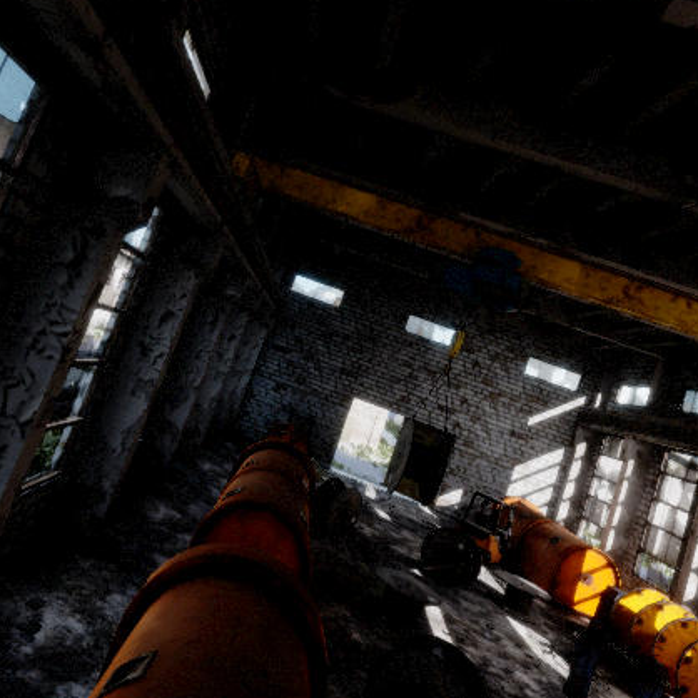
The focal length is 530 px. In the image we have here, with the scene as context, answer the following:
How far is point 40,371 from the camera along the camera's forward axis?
5596 mm

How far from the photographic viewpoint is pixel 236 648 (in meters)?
4.95

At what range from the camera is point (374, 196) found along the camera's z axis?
38.8 ft

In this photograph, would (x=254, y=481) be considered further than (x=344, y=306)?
No

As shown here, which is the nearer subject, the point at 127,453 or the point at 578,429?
the point at 127,453

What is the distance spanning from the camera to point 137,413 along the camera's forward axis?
32.6 ft

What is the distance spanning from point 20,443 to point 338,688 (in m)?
6.76

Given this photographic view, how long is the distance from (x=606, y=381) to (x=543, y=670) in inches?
717

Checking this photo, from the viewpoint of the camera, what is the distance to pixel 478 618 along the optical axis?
15.7m

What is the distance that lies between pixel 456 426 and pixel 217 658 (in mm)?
25036

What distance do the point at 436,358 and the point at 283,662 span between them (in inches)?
953

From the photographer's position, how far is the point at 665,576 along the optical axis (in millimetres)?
41207

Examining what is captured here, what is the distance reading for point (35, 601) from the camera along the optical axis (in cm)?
772

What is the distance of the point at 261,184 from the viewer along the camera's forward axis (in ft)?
37.3

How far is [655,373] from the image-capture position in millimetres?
25148

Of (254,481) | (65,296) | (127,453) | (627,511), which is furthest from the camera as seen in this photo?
(627,511)

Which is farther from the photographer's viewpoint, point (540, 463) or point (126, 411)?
point (540, 463)

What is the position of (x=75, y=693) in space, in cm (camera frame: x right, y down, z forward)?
(-335, 415, 670)

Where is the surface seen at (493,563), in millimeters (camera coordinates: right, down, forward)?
(5345, 8024, 22636)

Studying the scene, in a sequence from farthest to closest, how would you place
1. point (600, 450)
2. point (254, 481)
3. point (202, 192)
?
point (600, 450) → point (254, 481) → point (202, 192)

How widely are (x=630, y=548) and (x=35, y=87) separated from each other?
2630cm

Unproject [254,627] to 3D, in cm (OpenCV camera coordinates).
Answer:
(-95, 265, 548)

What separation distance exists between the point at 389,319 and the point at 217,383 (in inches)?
485
